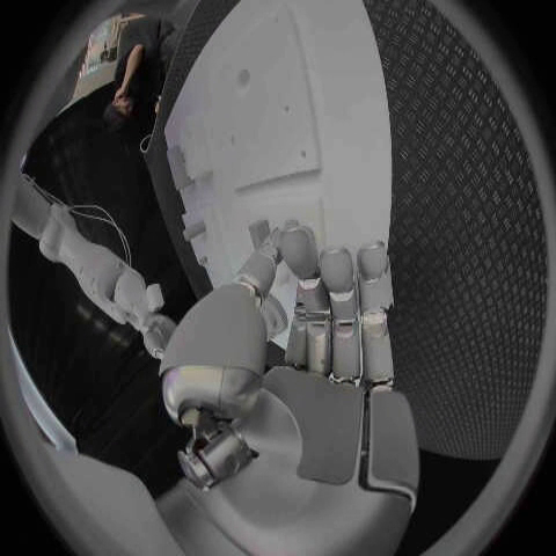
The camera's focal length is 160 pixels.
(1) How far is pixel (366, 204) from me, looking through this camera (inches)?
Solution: around 3.8 inches
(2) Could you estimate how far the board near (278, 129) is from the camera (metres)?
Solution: around 0.102 metres
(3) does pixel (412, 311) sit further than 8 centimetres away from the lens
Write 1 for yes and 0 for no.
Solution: 1
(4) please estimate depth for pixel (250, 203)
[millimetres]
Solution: around 163 millimetres
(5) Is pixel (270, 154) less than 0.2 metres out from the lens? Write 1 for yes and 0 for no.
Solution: 1
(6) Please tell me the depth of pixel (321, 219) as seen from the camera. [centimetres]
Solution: around 11.9 centimetres
